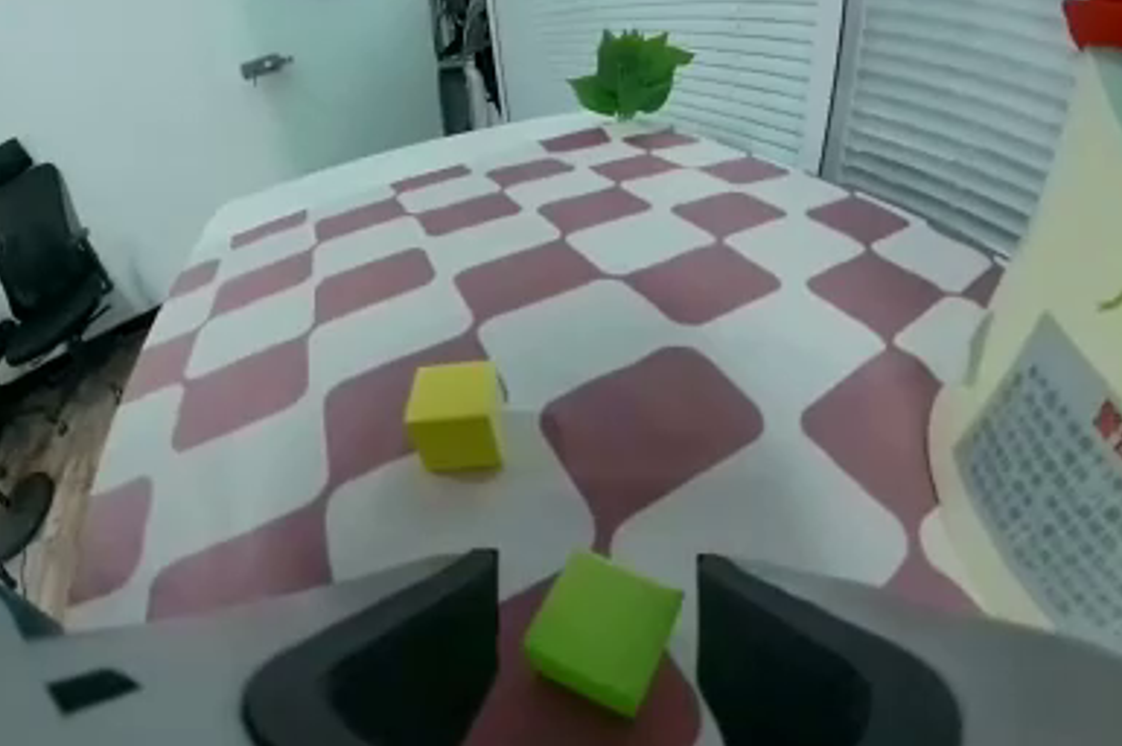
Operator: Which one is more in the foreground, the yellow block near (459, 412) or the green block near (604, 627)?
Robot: The green block is closer to the camera.
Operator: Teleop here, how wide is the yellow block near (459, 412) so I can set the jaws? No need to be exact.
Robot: Close to 3 cm.
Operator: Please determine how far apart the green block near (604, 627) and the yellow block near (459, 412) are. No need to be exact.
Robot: About 9 cm apart.
